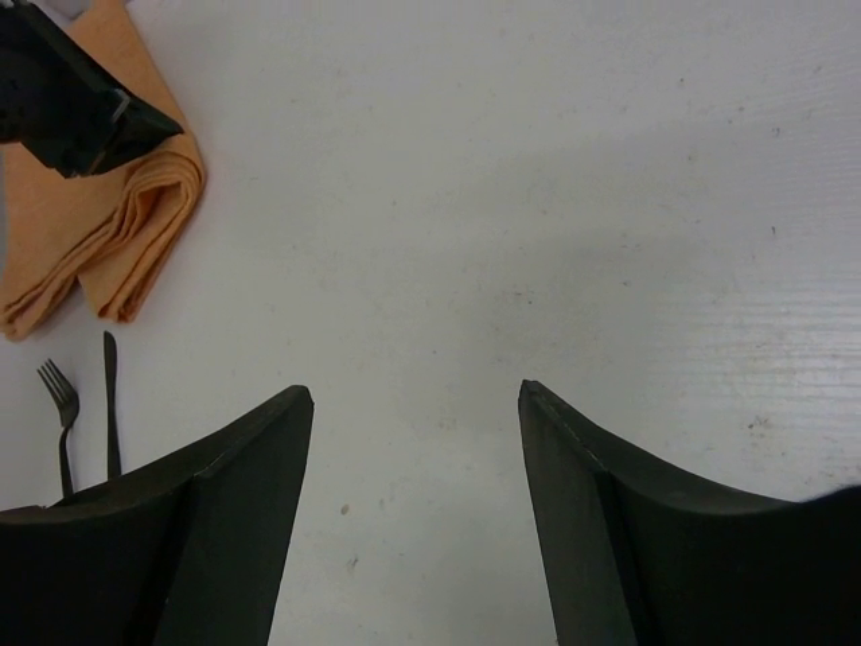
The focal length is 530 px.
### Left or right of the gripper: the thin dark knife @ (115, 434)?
Left

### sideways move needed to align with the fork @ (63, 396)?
Left: 31.2 centimeters

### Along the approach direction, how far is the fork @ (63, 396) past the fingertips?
16.6 centimeters

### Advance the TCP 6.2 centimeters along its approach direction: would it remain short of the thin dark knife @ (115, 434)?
Yep

